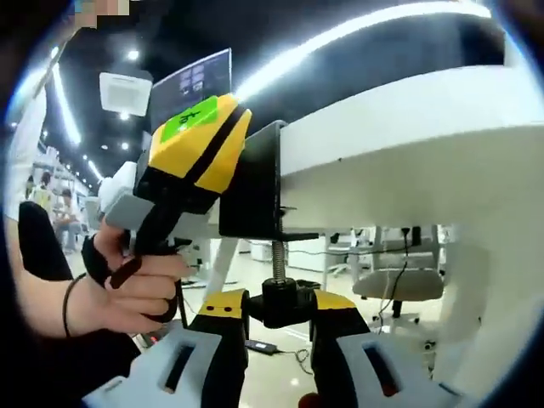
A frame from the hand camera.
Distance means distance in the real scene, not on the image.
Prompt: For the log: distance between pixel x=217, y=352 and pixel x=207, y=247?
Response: 2.17 m

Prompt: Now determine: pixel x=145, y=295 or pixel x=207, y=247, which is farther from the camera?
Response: pixel x=207, y=247

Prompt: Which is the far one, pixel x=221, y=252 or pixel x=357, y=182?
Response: pixel x=221, y=252

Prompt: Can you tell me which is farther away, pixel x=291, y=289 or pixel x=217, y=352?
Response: pixel x=291, y=289

